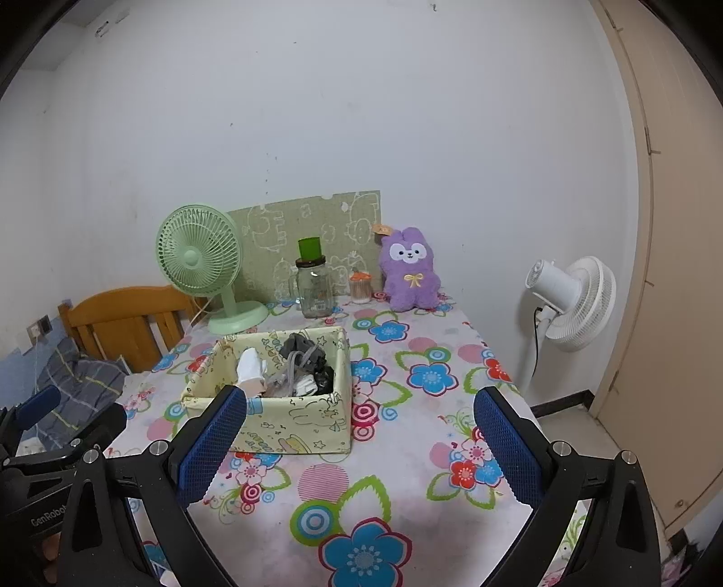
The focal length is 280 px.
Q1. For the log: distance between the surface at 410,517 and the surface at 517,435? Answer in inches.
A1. approx. 8.6in

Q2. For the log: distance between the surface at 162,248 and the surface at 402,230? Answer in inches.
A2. approx. 23.8in

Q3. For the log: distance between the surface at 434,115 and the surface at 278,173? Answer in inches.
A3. approx. 17.6in

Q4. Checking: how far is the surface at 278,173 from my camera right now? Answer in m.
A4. approx. 0.652m

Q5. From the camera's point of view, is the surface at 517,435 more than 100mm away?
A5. no

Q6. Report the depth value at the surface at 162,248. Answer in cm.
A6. approx. 49.8cm

